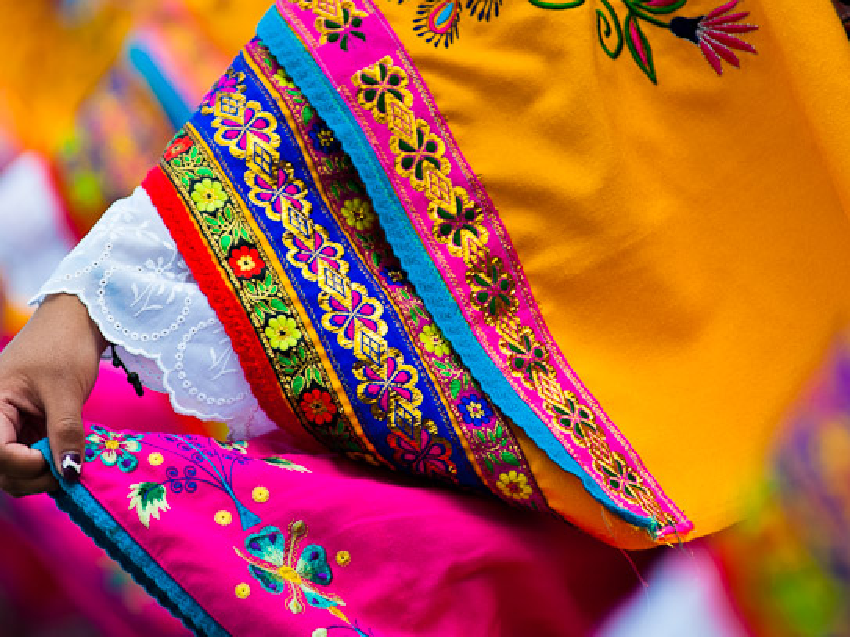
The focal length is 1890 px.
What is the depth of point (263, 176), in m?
1.182
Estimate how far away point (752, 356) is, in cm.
116.6
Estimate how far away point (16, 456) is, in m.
1.106
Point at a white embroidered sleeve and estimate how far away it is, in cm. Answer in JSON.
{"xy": [158, 316], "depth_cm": 116.2}
